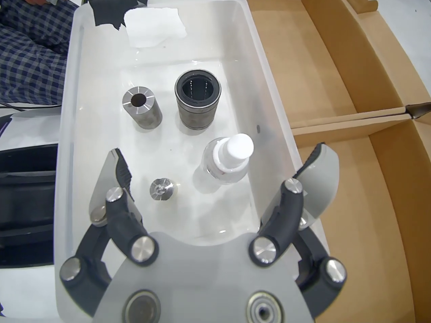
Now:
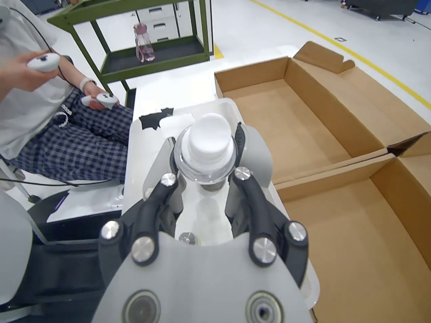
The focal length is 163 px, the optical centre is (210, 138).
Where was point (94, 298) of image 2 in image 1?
hidden
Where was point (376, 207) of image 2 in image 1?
[368, 166]
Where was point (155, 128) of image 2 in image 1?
[117, 27]
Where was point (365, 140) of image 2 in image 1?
[381, 94]
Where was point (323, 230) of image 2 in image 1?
hidden
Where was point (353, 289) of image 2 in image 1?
[332, 241]
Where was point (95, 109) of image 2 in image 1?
[33, 5]
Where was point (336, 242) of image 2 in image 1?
hidden
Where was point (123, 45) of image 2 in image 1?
out of view
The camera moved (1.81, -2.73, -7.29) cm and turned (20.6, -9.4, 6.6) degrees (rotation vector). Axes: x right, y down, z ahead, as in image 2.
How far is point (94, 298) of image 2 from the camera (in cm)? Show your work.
Match in image 1: hidden, so can't triangulate
Depth by eye ≈ 44.6 cm
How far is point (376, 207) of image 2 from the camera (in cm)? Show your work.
Match in image 1: (368, 166)
Lens distortion: too large to triangulate
Depth by eye ≈ 24.1 cm
